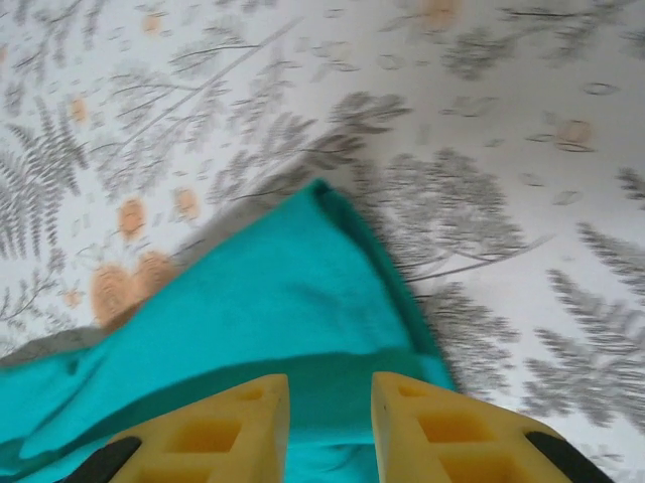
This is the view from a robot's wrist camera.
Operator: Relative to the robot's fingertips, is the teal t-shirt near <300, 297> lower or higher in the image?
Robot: higher
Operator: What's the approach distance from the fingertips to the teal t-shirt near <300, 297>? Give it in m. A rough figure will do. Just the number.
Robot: 0.07
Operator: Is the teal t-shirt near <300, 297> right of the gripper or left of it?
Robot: left
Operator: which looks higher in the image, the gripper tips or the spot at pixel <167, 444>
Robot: the gripper tips
